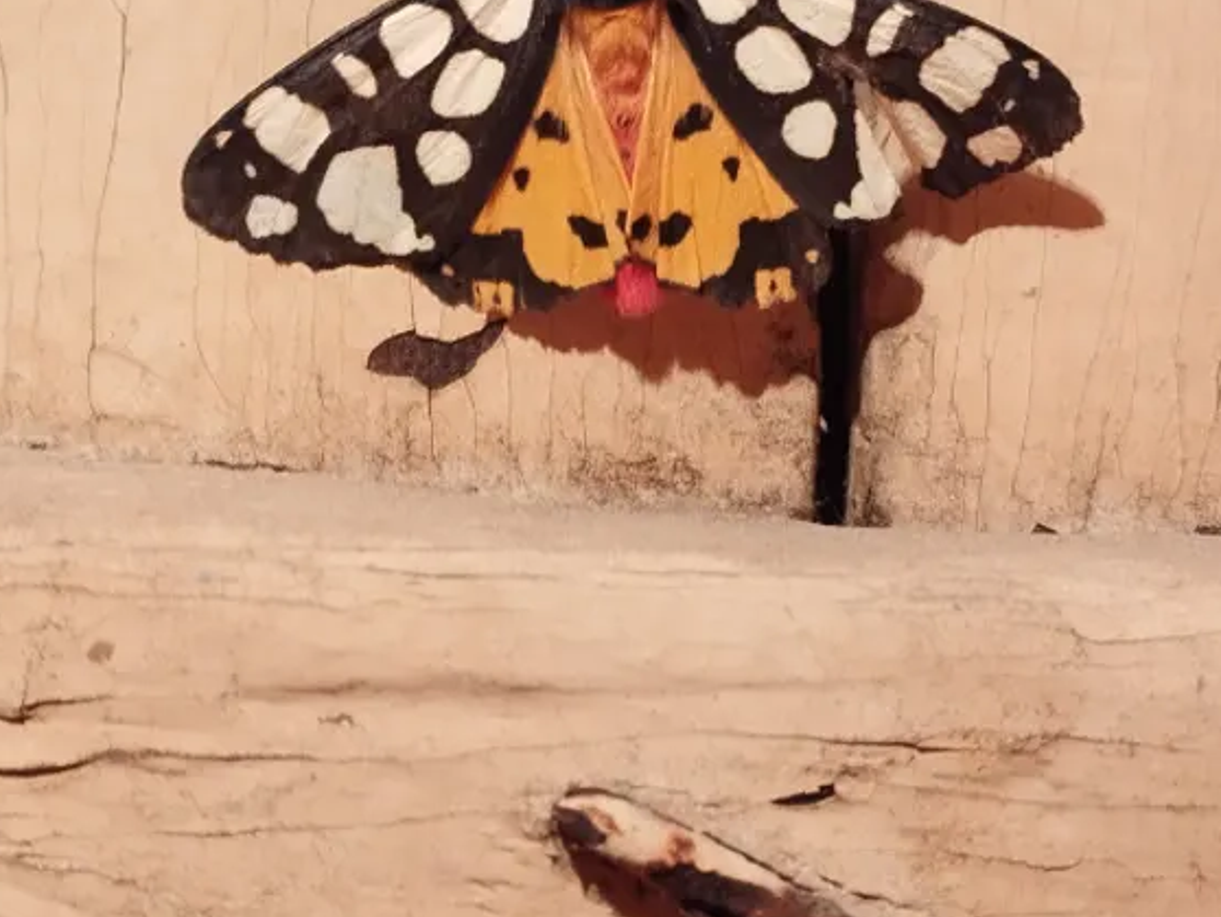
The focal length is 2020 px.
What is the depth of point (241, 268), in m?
0.124
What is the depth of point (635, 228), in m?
0.120
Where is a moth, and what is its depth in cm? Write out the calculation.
Location: (620, 101)
Opposite edges: (191, 156), (1060, 73)
Size in pixels = √((1060 − 191)² + (156 − 73)²) = 873 px
Real size ≈ 5.2 cm
Distance from the camera = focal length × real size ÷ size in pixels = 2020 × 5.2 ÷ 873 = 12.0 cm
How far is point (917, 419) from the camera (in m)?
0.123
